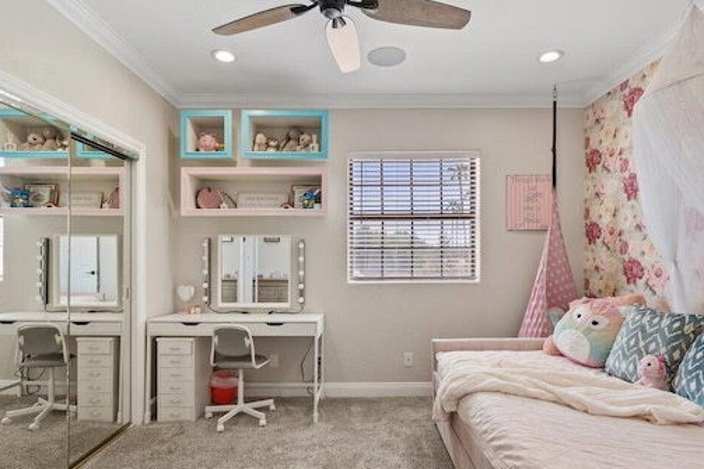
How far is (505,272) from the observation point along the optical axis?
3471mm

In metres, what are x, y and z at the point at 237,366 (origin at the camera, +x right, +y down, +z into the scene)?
(-0.85, 0.98, 2.91)

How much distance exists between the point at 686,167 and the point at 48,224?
319 cm

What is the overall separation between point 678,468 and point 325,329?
102 inches

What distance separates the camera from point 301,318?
3.17 m

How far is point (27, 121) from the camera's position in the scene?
203 centimetres

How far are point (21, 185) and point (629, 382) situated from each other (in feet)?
10.8

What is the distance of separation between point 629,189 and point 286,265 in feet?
9.16

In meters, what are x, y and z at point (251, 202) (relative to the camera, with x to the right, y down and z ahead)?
(-0.91, -0.29, 3.58)

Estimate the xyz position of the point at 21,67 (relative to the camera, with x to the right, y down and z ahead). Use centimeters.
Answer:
(-158, -79, 194)

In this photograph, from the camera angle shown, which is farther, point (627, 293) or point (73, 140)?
point (627, 293)

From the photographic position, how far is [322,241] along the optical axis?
11.6 ft

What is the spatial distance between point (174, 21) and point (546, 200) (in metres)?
3.14

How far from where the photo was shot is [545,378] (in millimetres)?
2072

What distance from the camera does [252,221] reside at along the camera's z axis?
3571mm

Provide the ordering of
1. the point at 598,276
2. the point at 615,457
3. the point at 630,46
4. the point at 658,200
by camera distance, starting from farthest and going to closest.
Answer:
1. the point at 598,276
2. the point at 630,46
3. the point at 658,200
4. the point at 615,457

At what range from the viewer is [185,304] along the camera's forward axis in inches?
139

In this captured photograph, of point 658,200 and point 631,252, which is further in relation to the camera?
point 631,252

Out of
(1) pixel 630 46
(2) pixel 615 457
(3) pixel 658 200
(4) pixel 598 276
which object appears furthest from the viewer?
(4) pixel 598 276

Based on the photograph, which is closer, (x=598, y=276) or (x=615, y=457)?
(x=615, y=457)

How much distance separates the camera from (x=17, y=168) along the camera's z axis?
77.6 inches

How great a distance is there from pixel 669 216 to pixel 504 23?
1.45 m

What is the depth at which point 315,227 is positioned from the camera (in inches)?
140
